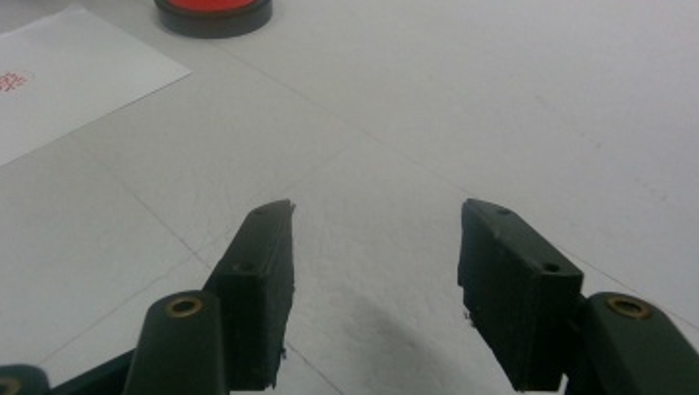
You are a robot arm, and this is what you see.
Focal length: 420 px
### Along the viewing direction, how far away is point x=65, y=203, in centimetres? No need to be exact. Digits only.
15

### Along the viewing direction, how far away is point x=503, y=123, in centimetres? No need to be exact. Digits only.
20

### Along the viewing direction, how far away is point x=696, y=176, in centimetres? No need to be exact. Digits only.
19

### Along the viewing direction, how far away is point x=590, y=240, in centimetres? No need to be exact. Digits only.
16

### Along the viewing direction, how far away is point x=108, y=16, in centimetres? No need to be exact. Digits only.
25

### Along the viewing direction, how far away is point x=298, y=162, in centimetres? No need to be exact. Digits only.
18

